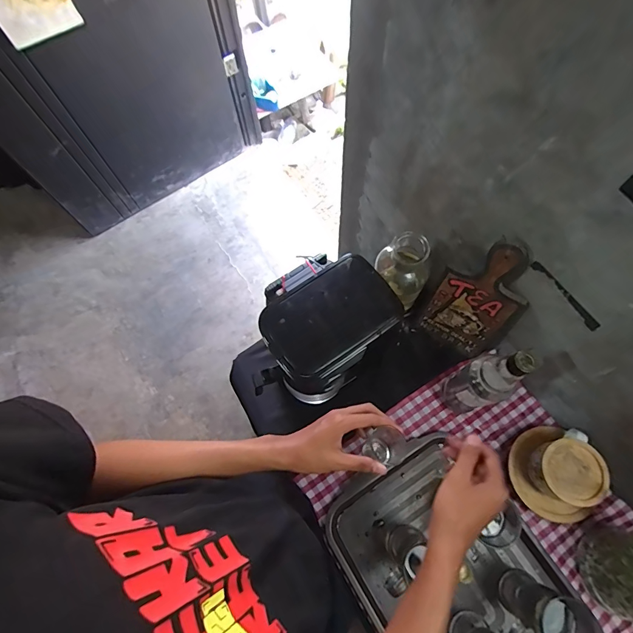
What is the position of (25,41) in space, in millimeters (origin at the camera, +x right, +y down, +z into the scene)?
(-806, -763, 1052)

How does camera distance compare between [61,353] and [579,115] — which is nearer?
[579,115]

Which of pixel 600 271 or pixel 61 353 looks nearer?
pixel 600 271

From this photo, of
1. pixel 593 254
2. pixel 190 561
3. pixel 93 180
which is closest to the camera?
pixel 190 561

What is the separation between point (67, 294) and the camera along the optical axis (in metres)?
1.639

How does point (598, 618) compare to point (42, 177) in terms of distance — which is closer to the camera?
point (598, 618)

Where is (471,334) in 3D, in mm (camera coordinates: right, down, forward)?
(298, 34, 730)

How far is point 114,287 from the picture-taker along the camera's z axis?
1645mm

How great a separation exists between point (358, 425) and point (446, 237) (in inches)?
16.85

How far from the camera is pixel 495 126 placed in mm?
508

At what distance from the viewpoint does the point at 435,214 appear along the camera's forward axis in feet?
2.411

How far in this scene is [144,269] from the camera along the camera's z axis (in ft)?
5.464

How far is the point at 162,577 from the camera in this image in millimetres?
244

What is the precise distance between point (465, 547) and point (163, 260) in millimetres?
1620

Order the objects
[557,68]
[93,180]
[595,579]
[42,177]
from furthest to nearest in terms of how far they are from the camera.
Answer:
[93,180] > [42,177] > [595,579] > [557,68]

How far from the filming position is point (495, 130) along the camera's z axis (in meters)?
0.511

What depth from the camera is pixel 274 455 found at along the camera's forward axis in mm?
459

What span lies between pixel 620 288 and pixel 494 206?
20.3 centimetres

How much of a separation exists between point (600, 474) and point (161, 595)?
2.163 ft

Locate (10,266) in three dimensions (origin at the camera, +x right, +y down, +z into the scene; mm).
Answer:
(-1370, -224, 1698)

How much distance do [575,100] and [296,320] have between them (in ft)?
1.350

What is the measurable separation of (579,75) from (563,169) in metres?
0.099

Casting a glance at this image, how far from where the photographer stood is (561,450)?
61.4 centimetres
